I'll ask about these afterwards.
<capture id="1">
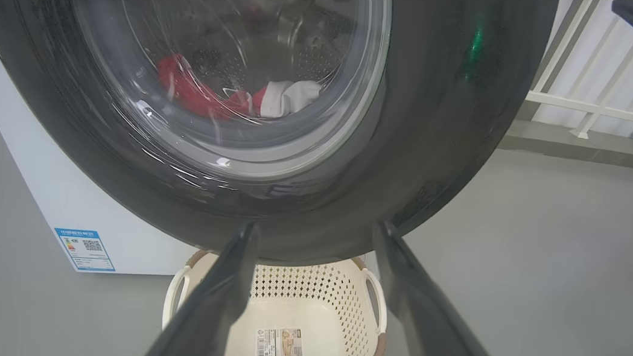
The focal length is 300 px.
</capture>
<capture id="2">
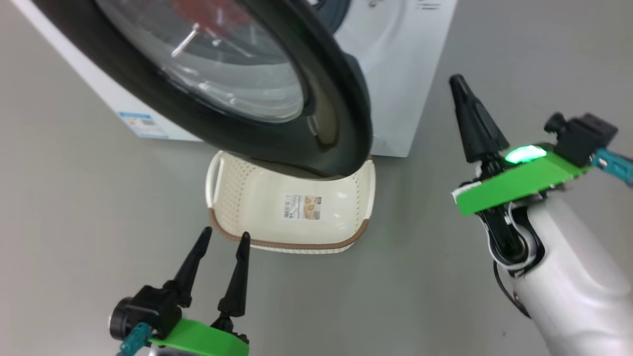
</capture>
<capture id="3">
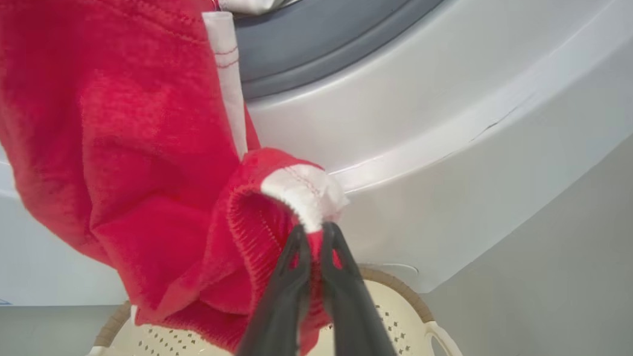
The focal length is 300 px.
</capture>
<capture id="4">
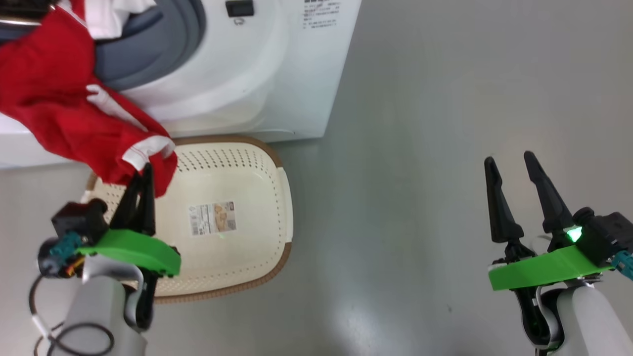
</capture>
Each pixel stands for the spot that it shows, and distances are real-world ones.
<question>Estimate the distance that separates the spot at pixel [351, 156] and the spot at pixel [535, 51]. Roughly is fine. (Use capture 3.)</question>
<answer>Approximately 4 inches.</answer>
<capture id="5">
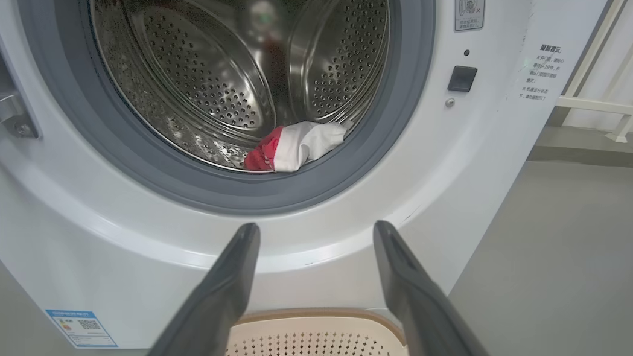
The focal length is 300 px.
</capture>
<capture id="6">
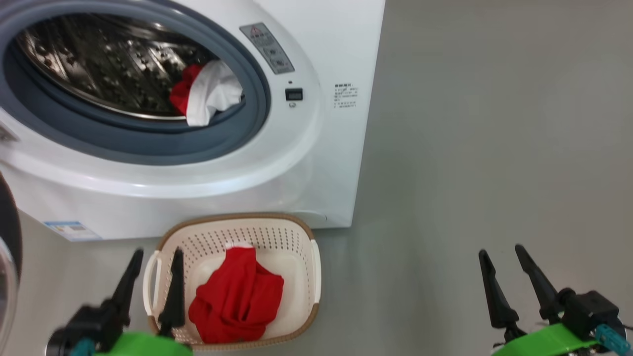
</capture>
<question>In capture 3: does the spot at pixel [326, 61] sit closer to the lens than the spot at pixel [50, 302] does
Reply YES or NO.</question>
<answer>YES.</answer>
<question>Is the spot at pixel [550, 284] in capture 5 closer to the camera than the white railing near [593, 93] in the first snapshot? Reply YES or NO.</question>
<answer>YES.</answer>
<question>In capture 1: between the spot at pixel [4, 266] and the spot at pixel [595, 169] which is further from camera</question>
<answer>The spot at pixel [595, 169].</answer>
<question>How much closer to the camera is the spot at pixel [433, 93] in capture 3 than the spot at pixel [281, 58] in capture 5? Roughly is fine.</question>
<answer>16 inches.</answer>
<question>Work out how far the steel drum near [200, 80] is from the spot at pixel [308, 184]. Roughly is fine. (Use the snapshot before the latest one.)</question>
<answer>Approximately 17 inches.</answer>
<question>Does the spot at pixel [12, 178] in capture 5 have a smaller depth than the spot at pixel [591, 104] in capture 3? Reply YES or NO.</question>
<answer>NO.</answer>
